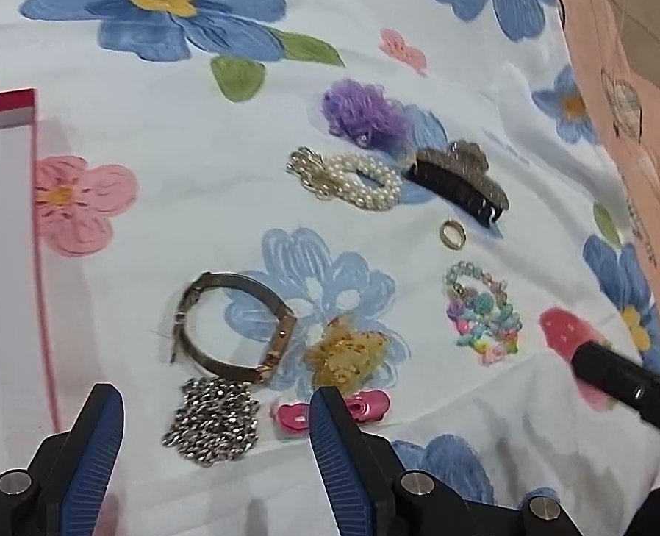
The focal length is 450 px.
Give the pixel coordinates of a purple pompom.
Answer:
(360,111)

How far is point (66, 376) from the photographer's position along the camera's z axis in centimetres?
17.4

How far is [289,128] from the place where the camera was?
348 mm

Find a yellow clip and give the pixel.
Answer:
(345, 355)

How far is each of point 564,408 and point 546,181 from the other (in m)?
0.33

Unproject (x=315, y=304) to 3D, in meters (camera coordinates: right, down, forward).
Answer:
(-0.008, 0.021, 0.259)

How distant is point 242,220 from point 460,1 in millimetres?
549

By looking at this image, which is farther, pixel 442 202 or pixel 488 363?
pixel 442 202

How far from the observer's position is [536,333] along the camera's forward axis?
13.06 inches

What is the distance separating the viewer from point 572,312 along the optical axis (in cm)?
38.2

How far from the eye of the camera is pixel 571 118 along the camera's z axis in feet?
1.93

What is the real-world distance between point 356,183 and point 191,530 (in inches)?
10.09

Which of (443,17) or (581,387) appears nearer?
(581,387)

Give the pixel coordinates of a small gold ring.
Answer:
(452, 234)

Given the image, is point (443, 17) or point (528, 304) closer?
point (528, 304)

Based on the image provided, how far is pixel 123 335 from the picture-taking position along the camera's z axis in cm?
19.9

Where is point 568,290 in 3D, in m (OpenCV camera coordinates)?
(0.236, 0.019, 0.399)

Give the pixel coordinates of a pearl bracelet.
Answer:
[348,179]

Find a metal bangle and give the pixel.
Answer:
(234, 328)

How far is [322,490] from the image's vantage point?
0.595 ft

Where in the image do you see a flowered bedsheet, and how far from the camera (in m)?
[164,107], 0.298 m

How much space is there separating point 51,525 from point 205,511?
120mm

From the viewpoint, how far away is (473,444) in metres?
0.23
